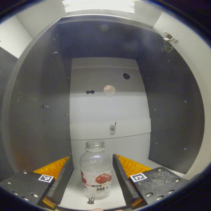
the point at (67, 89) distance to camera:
33.6 centimeters.
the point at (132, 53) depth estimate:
41.4 centimeters.
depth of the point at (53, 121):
19.2 centimeters.
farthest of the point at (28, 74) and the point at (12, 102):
The point at (28, 74).
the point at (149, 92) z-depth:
40.7 centimeters.
